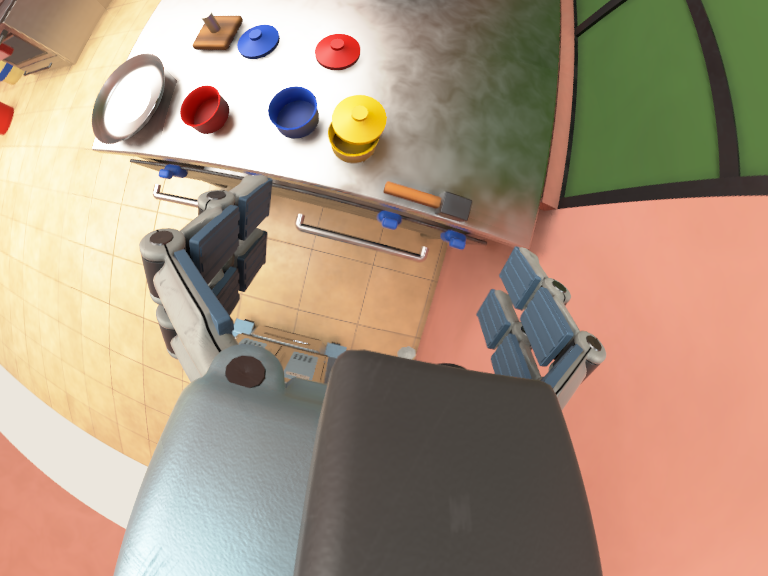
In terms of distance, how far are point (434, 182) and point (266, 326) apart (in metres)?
1.113

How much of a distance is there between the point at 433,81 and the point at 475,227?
336 millimetres

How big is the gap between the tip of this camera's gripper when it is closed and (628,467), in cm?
48.0

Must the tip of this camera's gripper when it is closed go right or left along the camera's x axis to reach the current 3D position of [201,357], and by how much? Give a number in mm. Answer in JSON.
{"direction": "left", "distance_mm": 41}

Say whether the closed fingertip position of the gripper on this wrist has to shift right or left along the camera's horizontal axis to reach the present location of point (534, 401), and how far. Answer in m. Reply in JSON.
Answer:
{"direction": "right", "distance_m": 0.018}

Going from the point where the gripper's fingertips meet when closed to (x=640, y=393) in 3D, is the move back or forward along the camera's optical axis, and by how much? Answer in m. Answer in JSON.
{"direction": "forward", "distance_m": 0.177}

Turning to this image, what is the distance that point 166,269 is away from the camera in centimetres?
6.9

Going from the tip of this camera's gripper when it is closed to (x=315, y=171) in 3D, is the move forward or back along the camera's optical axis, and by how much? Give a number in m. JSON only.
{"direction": "forward", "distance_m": 0.412}

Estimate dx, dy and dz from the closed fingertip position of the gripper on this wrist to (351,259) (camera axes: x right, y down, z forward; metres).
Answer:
(-0.155, -0.117, 1.289)

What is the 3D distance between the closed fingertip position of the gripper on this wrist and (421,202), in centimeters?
44.9

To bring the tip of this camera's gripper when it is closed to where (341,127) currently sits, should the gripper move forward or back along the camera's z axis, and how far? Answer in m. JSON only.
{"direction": "forward", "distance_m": 0.333}

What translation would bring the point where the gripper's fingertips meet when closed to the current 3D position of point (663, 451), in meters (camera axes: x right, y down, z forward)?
(0.378, 0.239, 0.099)

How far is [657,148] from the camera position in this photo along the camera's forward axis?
359 mm

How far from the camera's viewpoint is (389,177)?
57.7cm

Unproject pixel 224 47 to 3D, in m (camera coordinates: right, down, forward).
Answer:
(-0.359, -0.542, 0.473)

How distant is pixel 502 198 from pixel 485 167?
76 mm

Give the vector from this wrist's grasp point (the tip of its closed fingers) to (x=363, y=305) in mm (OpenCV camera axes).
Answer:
(-100, 102, 1328)

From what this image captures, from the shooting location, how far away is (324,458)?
0.078 feet

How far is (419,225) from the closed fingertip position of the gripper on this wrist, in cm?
62.8

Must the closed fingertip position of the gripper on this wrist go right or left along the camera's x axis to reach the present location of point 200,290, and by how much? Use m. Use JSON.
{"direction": "left", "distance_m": 0.045}
